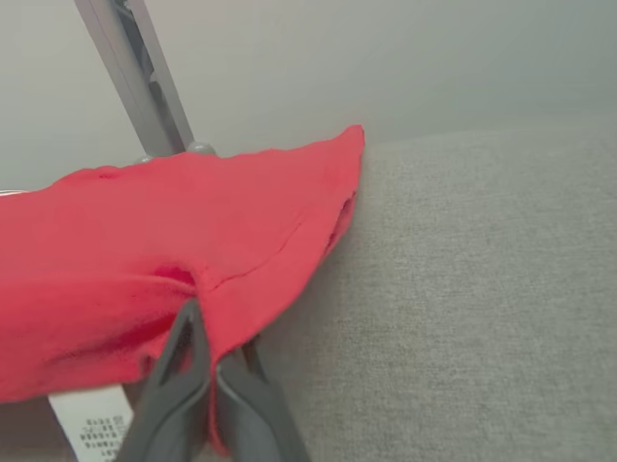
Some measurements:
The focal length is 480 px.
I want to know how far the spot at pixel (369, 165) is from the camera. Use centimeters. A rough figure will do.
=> 31 centimeters.
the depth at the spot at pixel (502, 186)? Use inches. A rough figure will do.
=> 10 inches.
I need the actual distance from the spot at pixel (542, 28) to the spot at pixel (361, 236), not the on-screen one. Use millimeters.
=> 404 millimeters.
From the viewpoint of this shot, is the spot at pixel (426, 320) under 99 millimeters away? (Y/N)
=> N.
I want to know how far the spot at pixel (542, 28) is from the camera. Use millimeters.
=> 535 millimeters.
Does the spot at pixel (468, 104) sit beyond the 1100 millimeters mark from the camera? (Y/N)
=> N.
